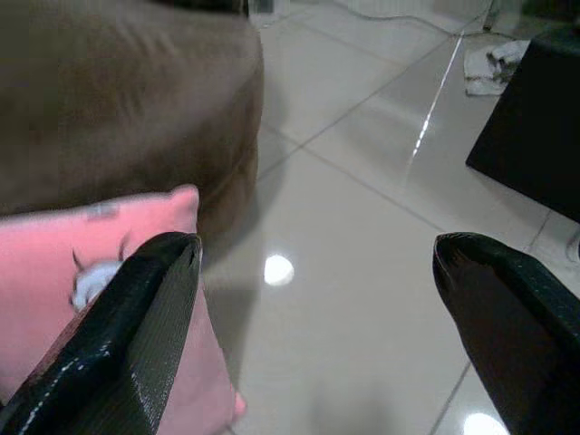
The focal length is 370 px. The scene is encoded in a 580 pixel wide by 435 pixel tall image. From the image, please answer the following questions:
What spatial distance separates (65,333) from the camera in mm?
60

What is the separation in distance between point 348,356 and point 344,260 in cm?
18.8

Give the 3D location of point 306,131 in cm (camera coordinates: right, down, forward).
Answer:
(4.5, -21.9, 97.4)

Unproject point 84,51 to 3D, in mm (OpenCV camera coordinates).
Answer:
(-242, -193, 433)

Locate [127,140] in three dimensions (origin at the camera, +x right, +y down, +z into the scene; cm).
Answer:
(-17.9, -8.2, 40.3)

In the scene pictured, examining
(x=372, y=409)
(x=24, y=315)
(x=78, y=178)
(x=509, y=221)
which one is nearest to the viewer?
(x=24, y=315)

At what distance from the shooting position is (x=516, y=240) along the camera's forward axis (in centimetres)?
78.3

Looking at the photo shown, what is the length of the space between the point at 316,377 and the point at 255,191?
1.371ft

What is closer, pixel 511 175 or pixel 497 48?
pixel 511 175

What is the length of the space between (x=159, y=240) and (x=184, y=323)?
0.022 m

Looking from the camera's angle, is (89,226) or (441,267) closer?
(441,267)

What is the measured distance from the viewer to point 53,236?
1.057ft

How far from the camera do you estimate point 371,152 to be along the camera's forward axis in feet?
3.053

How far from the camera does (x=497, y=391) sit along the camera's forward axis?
78 millimetres

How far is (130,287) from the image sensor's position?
6.7 cm

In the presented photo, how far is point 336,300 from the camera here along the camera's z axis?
671 millimetres

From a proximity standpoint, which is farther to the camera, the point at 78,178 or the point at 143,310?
the point at 78,178

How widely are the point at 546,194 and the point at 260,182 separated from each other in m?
0.656

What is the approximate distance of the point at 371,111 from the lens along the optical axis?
104.2 centimetres

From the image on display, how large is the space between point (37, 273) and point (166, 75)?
26.3 centimetres

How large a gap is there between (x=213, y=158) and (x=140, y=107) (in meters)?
0.123

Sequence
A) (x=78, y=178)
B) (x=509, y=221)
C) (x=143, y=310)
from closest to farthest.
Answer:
(x=143, y=310), (x=78, y=178), (x=509, y=221)

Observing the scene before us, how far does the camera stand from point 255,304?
659 millimetres
